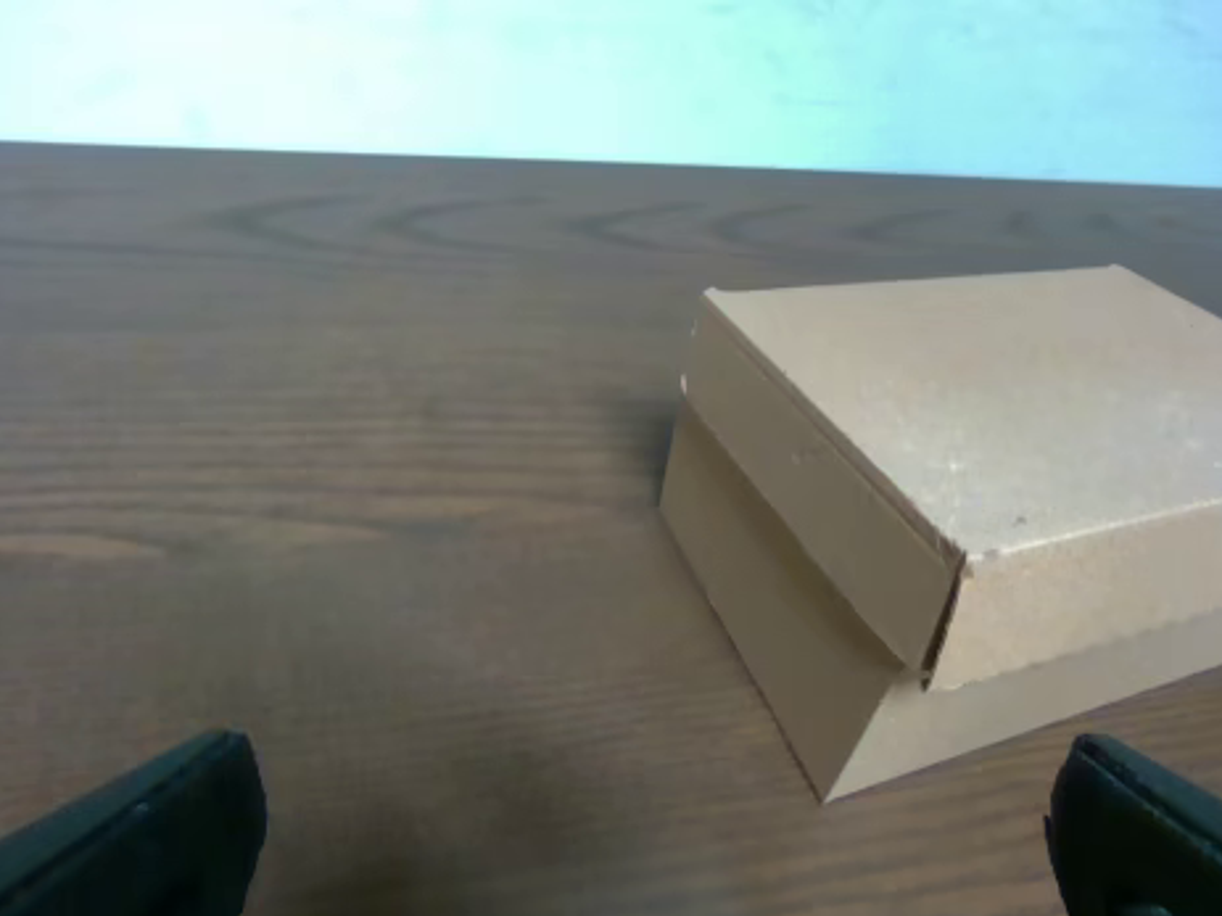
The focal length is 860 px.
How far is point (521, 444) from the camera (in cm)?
36.3
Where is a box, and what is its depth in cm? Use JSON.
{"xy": [1017, 489], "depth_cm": 20.6}
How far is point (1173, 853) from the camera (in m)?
0.07
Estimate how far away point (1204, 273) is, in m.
0.63
